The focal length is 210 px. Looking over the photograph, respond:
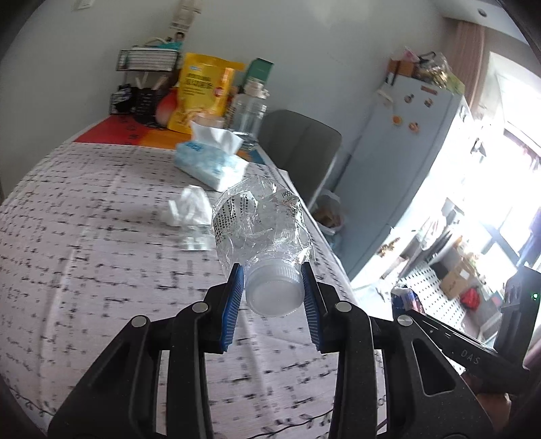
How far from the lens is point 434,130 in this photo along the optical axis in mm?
742

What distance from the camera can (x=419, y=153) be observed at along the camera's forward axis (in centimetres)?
84.0

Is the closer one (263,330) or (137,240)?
(263,330)

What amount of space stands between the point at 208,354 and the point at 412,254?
1.85 meters

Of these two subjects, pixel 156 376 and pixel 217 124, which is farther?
pixel 217 124

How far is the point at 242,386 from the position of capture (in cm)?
14.9

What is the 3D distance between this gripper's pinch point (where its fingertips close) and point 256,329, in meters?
0.12

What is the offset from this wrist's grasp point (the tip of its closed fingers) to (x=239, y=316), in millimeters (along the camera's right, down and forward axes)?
(-34, 78, 84)

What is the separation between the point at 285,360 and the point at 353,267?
1.17 m

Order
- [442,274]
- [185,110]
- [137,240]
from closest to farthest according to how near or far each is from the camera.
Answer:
[137,240]
[185,110]
[442,274]

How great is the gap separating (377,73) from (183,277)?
142.2 cm

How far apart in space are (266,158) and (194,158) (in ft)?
1.06

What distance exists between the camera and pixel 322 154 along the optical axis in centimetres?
82.5

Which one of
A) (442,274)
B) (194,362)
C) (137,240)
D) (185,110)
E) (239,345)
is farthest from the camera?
(442,274)

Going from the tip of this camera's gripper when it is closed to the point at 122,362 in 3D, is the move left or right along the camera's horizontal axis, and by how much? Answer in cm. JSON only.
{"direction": "left", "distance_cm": 4.7}

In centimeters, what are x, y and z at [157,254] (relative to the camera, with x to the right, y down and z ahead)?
(-14.6, 4.9, 23.9)

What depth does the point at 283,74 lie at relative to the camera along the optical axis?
865 mm

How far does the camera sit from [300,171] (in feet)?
2.95

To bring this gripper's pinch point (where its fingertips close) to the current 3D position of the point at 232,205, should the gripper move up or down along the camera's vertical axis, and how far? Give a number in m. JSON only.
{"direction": "up", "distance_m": 0.043}

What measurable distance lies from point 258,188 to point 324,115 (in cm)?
111.0

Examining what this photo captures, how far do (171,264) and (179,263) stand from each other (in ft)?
0.03

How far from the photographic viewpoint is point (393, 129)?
96.6 cm

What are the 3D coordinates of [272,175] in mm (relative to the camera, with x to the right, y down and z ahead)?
(6, -113, 567)

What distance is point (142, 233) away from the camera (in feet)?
0.83

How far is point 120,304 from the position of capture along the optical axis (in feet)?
0.54

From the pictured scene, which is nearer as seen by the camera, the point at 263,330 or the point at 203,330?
the point at 203,330

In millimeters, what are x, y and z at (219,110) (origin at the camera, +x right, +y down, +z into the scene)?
(-172, -368, 640)
